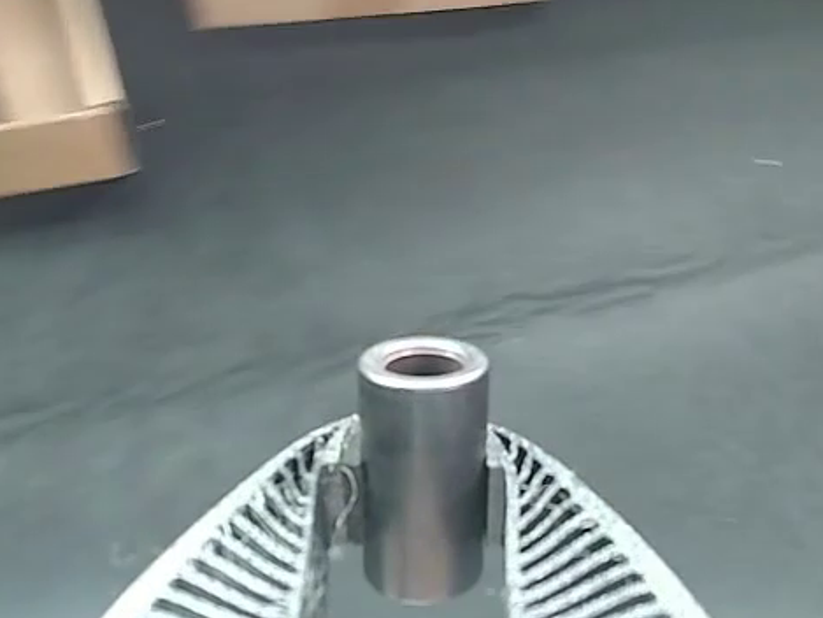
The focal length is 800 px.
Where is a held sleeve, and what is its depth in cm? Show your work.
Location: (423, 485)
Edges: (362, 469), (486, 469)
Apparent span = 486 − 362 = 124 px
Physical span ≈ 1.9 cm
Distance = focal length × physical span ÷ apparent span = 800 × 1.9 ÷ 124 = 12.3 cm
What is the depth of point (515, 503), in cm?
11.1
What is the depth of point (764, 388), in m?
0.328
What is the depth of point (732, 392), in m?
0.325
